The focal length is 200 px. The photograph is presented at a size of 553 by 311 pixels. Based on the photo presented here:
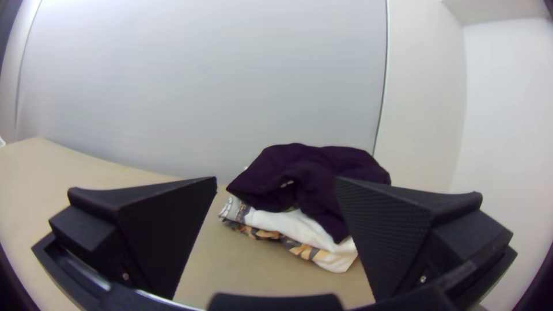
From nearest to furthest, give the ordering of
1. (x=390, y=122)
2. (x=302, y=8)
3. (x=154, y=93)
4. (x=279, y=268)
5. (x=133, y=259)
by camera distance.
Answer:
(x=133, y=259), (x=279, y=268), (x=154, y=93), (x=302, y=8), (x=390, y=122)

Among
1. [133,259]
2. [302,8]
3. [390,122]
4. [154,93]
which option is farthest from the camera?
[390,122]

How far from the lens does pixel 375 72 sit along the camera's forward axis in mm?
706

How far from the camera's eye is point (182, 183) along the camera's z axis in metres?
0.076

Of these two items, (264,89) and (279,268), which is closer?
(279,268)

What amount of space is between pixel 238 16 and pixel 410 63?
0.775 meters

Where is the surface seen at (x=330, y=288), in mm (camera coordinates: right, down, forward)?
(78, 226, 212)

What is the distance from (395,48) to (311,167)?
76.0cm

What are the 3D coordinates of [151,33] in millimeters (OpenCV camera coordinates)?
(-407, -320, 489)

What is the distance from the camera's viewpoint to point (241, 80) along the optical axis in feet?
1.921

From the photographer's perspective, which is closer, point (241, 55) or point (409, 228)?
point (409, 228)

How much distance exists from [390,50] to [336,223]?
2.581ft

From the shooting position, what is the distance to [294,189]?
0.298 metres

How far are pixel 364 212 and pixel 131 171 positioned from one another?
0.615 meters

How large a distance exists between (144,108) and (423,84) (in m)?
1.173

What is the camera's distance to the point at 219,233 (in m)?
0.317

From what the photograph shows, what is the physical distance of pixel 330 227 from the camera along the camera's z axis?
245mm

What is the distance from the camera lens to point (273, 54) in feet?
1.966

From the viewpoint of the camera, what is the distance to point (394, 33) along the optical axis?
2.296 feet

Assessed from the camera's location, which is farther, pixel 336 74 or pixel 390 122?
pixel 390 122

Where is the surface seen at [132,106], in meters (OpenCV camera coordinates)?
(-0.460, -0.081, 0.506)

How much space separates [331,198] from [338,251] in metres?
0.082

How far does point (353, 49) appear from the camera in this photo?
668 mm
